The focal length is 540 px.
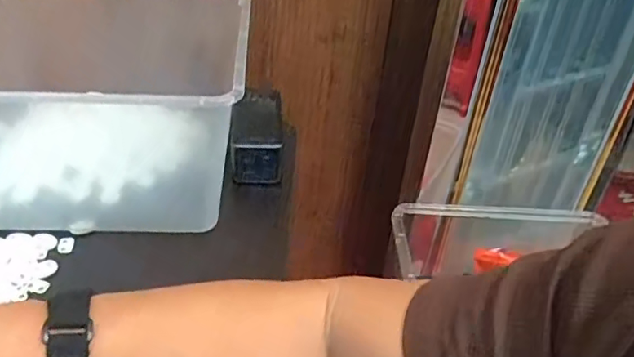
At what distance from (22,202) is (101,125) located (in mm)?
124

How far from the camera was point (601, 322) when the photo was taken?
8.41 inches

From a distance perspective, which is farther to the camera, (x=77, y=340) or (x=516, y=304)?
(x=77, y=340)

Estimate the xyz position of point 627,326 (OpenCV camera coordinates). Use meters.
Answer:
(0.113, 0.054, 0.203)

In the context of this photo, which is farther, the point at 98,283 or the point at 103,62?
the point at 103,62

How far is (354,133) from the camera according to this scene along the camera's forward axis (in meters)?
0.888

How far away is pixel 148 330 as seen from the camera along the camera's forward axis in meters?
0.308

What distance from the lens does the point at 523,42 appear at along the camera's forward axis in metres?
0.750

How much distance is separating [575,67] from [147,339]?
0.792 m

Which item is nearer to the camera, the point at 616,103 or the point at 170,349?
the point at 170,349

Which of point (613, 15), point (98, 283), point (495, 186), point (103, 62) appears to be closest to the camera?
point (98, 283)

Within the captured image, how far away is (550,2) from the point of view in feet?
2.417

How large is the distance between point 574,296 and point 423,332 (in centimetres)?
7.8

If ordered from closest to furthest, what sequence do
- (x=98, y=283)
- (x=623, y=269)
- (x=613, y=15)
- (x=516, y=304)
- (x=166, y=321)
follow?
(x=623, y=269) < (x=516, y=304) < (x=166, y=321) < (x=98, y=283) < (x=613, y=15)

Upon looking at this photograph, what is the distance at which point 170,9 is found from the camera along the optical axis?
0.606 metres

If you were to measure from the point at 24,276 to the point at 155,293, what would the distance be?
164mm

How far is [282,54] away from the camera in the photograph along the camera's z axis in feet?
2.336

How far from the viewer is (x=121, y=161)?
22.77 inches

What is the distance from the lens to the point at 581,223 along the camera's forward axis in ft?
2.774

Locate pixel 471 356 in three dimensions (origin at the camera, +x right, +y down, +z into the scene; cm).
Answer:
(7.4, 8.6, 26.1)

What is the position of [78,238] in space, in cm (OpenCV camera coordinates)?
(-21.8, 5.5, 47.4)

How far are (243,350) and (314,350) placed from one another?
4.3 cm

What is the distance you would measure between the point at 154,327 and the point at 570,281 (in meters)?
0.222
